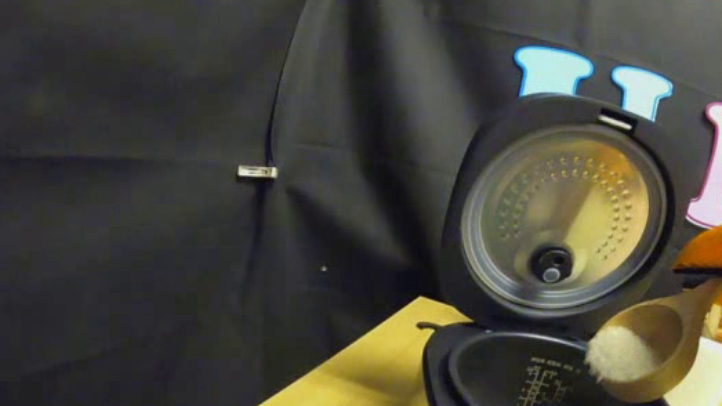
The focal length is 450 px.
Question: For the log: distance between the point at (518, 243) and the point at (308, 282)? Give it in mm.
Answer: approximately 666 millimeters

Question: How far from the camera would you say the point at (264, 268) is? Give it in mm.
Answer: approximately 970 millimeters

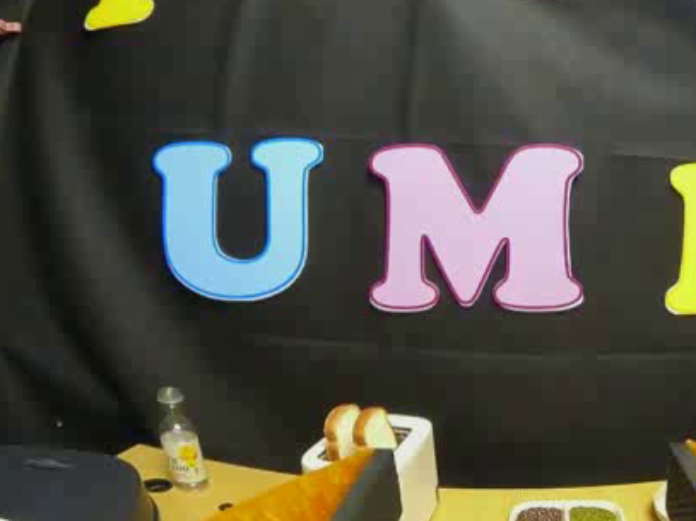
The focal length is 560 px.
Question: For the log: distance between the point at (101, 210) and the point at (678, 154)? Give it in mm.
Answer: approximately 1083 millimeters

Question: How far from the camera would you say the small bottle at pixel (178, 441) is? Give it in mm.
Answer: approximately 798 millimeters

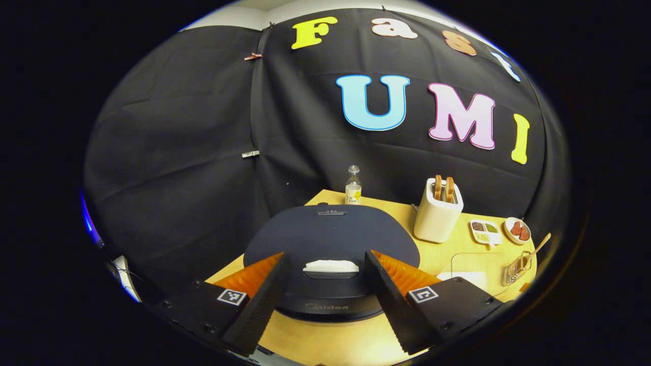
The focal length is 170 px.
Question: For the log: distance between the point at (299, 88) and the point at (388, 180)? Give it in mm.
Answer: approximately 668 millimeters

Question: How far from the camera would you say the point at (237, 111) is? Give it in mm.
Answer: approximately 675 millimeters

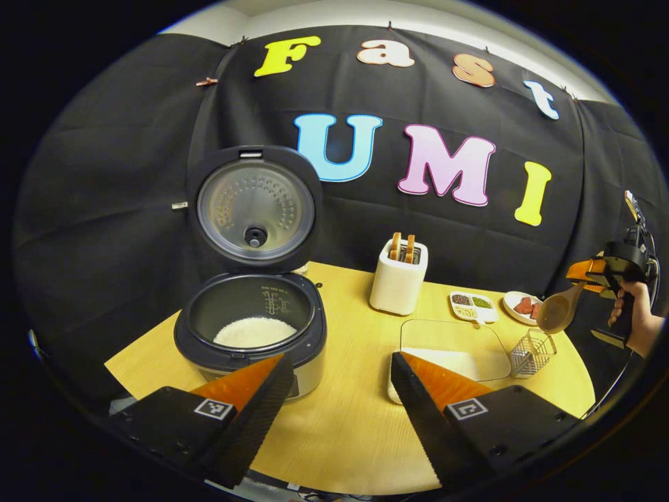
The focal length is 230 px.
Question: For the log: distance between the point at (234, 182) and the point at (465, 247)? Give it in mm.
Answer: approximately 758 millimeters

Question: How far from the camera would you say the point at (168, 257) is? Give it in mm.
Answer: approximately 764 millimeters

